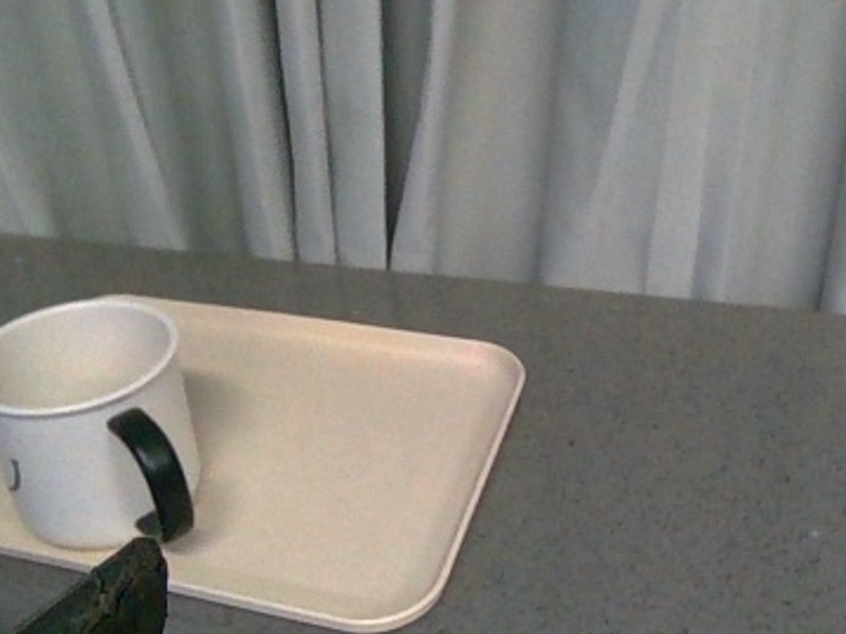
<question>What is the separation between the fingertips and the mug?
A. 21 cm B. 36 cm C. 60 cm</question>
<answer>B</answer>
